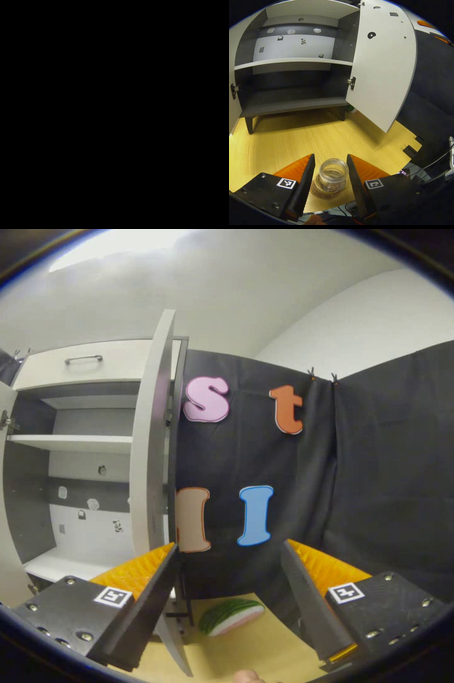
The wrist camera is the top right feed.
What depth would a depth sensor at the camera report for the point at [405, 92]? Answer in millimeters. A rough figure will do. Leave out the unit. 200
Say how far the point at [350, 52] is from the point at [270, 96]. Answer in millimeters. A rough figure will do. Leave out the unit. 429
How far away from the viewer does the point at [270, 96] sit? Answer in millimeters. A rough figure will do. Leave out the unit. 357
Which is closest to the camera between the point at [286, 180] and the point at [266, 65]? point at [286, 180]
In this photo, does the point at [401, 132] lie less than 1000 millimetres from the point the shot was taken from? Yes
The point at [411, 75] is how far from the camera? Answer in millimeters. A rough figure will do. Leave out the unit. 177
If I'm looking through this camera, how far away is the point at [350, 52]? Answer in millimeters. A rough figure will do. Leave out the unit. 385
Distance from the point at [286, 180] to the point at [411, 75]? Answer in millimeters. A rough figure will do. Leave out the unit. 294
